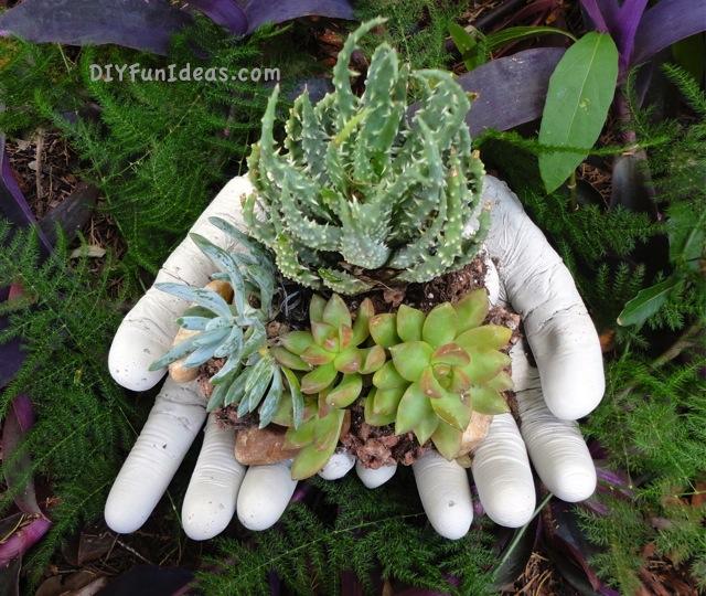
Question: How wide should I open the fingers to get around the concrete hand planter? Roughly is fine. Reply in plain English.
Answer: Looks like 23 centimetres.

Question: From the image, estimate how long the small rock at pixel x=261, y=446 really is. Roughly is fine. Reply in plain English.
Answer: I make the small rock at pixel x=261, y=446 about 3 centimetres.

Question: Any idea how wide the succulent plant at pixel x=370, y=180 is? Roughly is fine. Reply in plain English.
Answer: About 11 centimetres across.

Question: Report the depth value at the succulent plant at pixel x=370, y=180. Roughly is fine. Reply in plain English.
Answer: About 40 centimetres from the camera.

Question: Looking at this photo, what's the depth of the small rock at pixel x=261, y=446? Roughly is fine. Reply in plain English.
Answer: I'd estimate 47 centimetres.

Question: How distant is the concrete hand planter at pixel x=362, y=321 from the small rock at pixel x=261, y=446? Roughly is fine. Reply in plain English.
Answer: Just about 8 centimetres.

